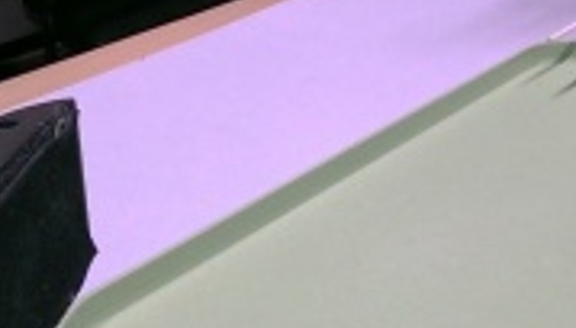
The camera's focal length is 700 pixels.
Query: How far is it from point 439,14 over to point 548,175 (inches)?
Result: About 9.5in
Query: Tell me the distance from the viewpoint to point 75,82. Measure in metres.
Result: About 0.535m
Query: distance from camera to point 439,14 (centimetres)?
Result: About 55.6cm
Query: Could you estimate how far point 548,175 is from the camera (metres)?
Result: About 0.350m
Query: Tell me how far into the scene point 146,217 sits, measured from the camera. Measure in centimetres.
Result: About 35.6cm
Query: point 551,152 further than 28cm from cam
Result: Yes
